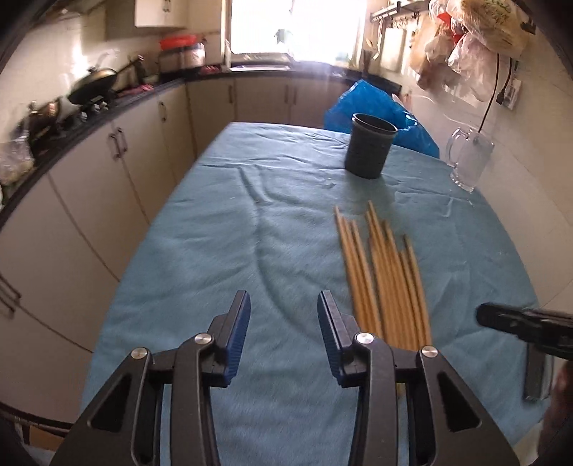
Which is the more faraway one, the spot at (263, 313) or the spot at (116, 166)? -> spot at (116, 166)
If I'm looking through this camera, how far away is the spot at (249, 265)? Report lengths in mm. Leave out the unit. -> 229
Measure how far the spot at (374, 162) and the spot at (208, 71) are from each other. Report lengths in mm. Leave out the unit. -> 1517
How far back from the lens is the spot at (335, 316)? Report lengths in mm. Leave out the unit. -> 91
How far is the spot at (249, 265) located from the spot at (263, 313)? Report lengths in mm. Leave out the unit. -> 55
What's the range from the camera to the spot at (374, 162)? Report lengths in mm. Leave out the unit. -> 342
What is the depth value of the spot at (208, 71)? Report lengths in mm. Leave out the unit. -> 1164
